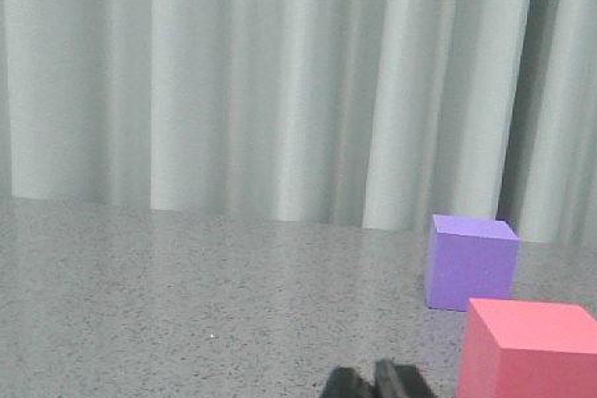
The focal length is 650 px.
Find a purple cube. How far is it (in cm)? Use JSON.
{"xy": [473, 251], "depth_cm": 47.5}
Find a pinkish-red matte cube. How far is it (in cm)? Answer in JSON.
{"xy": [544, 370], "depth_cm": 28.4}
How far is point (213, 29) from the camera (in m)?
0.672
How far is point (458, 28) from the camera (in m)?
0.683
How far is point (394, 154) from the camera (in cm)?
69.3
